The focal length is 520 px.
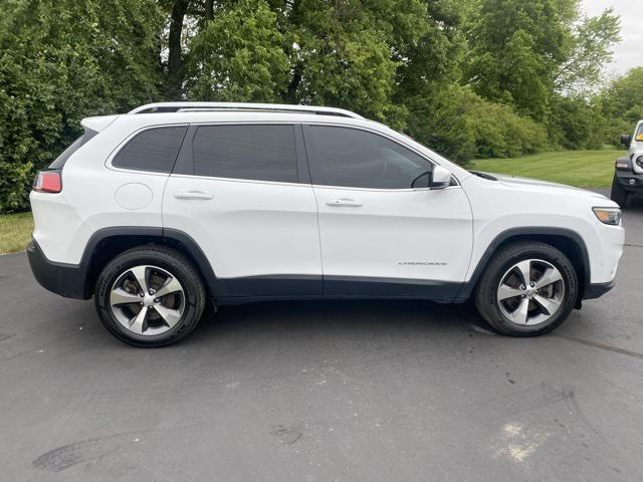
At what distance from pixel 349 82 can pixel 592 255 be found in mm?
10827

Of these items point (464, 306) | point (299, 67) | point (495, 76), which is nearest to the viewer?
point (464, 306)

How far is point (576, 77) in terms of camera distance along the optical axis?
45719mm

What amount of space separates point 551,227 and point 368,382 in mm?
1875

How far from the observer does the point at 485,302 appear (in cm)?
411

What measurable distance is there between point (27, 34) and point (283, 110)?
342 inches

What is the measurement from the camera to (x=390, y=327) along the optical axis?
14.4 ft

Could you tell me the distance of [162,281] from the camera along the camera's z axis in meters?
3.93

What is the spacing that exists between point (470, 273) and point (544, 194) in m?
0.85

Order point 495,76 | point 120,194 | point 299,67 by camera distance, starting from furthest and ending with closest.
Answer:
1. point 495,76
2. point 299,67
3. point 120,194

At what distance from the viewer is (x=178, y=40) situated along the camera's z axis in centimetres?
1488

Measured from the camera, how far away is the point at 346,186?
3.93 metres

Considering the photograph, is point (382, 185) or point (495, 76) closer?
point (382, 185)

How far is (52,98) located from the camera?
32.2ft

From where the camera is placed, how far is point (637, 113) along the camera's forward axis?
5212 centimetres

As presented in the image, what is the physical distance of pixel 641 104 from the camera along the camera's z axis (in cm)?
5356

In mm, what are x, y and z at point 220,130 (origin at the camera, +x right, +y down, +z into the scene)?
(-772, -849, 3977)

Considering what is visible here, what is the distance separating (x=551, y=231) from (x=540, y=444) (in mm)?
1790

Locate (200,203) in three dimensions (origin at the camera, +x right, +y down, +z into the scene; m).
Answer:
(-0.89, -0.28, 3.82)

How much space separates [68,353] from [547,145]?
123ft

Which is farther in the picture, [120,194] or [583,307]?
[583,307]

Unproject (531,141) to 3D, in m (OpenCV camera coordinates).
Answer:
(13.17, -6.25, 32.53)

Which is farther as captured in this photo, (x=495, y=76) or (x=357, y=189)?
(x=495, y=76)
